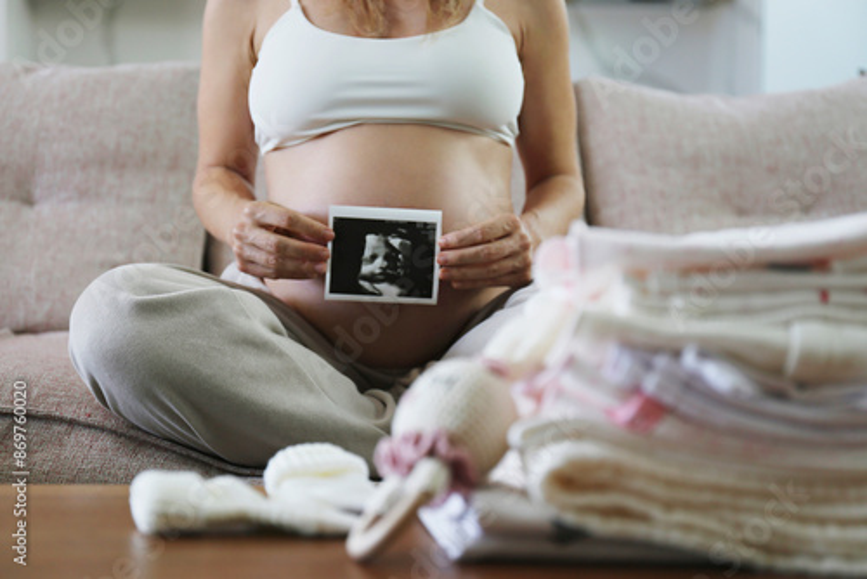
Tell me if the pink ribbon is beyond 150 cm from the camera. (yes/no) Answer: no
Could you tell me how far apart the white crochet item at (240,505) and the pink ribbon at (425,448) really are? Answer in cm. Answer: 13.0 cm
what is distance of the beige pants to the camera
Answer in cm. Answer: 116.5 cm
Depth ordering question: the white crochet item at (240,505) in front of the ultrasound photo relative to the camera? (yes/no) Answer: yes
Which of the spot at pixel (443,475) and the spot at pixel (160,347) is at the front, depth-wise? Answer: the spot at pixel (443,475)
